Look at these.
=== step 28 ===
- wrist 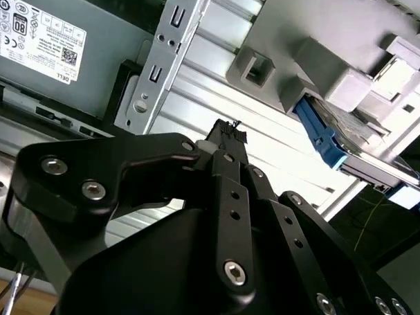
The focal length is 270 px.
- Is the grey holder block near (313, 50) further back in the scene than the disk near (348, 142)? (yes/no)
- Yes.
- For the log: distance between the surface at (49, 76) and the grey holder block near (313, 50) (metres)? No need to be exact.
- 0.25m.
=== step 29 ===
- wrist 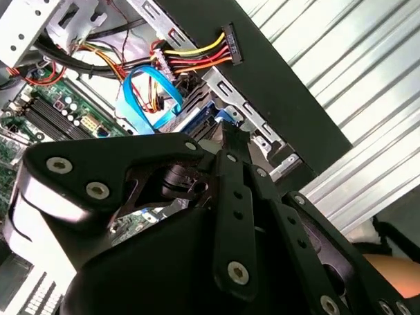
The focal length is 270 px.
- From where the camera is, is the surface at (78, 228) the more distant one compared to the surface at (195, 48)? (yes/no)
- No.
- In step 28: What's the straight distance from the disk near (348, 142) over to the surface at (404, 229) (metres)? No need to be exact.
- 1.75m.
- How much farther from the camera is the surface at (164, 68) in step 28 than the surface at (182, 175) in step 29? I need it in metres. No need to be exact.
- 0.06m.
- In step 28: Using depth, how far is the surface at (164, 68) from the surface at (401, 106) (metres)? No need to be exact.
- 0.34m.
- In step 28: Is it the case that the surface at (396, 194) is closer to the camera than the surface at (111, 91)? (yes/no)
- No.
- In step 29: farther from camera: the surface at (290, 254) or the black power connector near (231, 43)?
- The black power connector near (231, 43).
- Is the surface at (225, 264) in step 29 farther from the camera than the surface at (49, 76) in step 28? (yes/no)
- No.
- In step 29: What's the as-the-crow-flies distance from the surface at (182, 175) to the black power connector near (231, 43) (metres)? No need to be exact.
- 0.09m.
